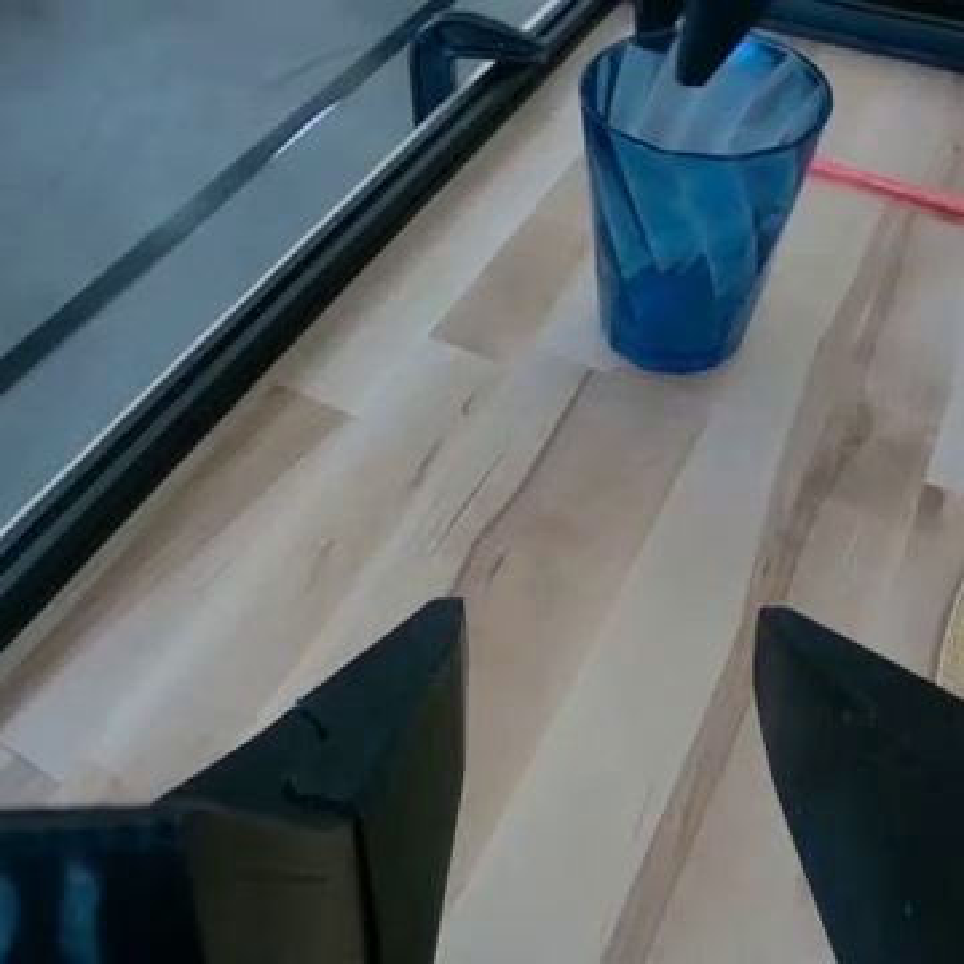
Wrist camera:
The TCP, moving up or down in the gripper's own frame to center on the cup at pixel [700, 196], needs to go 1.9 inches up.
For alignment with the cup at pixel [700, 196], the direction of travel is right.
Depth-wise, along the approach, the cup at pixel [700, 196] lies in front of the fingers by 9.0 inches.
